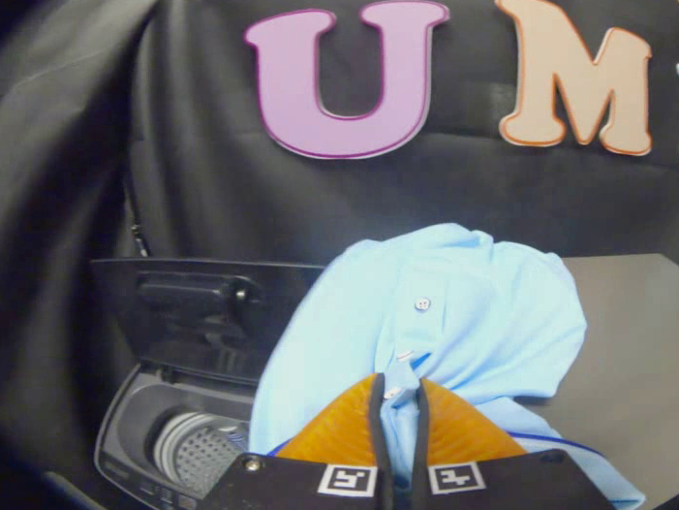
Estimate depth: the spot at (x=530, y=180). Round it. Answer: Approximately 42cm.
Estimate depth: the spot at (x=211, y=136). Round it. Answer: Approximately 47cm.
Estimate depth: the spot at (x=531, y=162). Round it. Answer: Approximately 40cm.
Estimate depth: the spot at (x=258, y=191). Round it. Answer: Approximately 51cm.
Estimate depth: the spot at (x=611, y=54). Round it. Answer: Approximately 26cm.
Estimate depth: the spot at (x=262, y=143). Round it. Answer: Approximately 47cm.
